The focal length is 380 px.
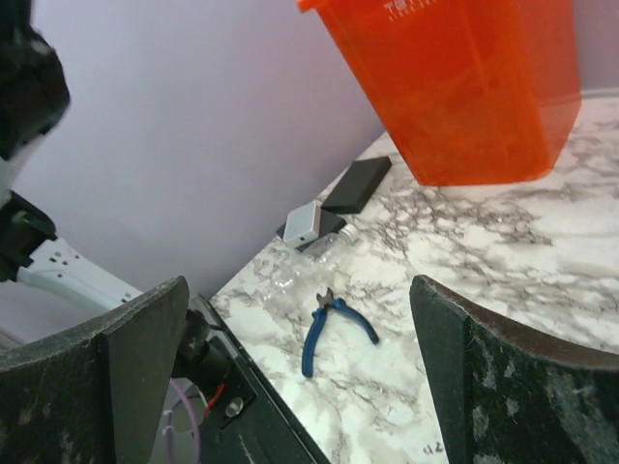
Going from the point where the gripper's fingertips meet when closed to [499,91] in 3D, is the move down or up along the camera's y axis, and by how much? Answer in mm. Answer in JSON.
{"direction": "up", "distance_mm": 207}

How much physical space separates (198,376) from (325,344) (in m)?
0.204

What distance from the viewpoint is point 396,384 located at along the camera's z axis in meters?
0.454

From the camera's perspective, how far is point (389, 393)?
449mm

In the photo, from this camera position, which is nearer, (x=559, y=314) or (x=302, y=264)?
(x=559, y=314)

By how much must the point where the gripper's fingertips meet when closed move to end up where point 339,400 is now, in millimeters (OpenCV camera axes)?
(41, 191, 330)

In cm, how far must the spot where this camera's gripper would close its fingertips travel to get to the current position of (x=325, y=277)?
53.1

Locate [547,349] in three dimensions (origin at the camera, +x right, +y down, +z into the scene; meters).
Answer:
(0.047, 0.023, 0.074)

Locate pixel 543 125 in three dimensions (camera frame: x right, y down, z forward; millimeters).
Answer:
(323, -154, 525)

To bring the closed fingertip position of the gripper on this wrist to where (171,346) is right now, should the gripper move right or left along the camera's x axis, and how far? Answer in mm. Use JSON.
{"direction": "left", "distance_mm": 44}

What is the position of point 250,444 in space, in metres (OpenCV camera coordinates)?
(-0.082, 0.279, 0.501)

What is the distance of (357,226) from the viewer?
2.433 feet

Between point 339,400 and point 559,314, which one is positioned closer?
point 559,314

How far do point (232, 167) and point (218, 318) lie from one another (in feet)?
1.091

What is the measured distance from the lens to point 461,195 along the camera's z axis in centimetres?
63.7

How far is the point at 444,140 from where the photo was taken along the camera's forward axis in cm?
60.1

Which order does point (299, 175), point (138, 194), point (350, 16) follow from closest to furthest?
point (350, 16) → point (138, 194) → point (299, 175)

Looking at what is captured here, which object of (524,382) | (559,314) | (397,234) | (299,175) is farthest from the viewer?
(299,175)

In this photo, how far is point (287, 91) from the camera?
878mm

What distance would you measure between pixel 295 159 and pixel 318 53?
25.3 centimetres

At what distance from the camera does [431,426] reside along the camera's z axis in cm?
39.6

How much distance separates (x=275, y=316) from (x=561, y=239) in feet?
1.487

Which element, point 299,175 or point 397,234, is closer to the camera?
point 397,234

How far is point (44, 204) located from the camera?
693mm

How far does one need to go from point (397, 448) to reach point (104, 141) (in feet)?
2.332

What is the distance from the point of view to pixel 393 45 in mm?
522

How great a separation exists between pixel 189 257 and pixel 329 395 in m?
0.494
